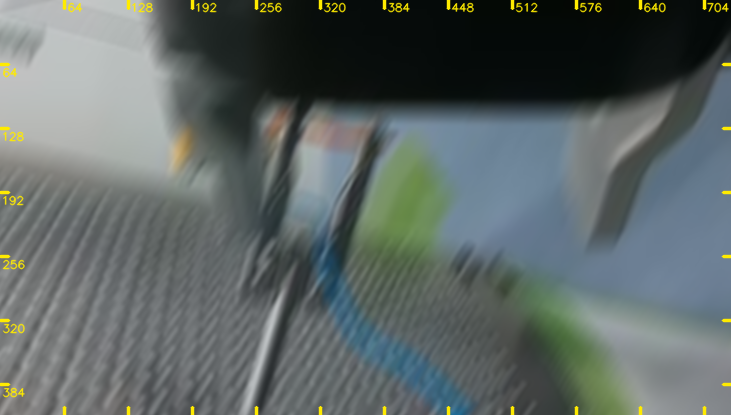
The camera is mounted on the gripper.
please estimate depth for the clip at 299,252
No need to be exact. 0.29 m.
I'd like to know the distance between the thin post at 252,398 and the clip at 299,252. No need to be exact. 0.06 m.
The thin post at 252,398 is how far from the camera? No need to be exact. 0.31 m.
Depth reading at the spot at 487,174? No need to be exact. 1.00 m.
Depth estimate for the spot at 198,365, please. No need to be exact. 0.45 m.
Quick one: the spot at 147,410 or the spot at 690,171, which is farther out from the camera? The spot at 690,171.
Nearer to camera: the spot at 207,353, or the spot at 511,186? The spot at 207,353.
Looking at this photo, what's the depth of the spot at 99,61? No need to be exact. 1.09 m.
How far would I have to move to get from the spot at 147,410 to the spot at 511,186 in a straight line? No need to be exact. 0.66 m.
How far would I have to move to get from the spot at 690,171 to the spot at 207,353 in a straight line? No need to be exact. 0.74 m.
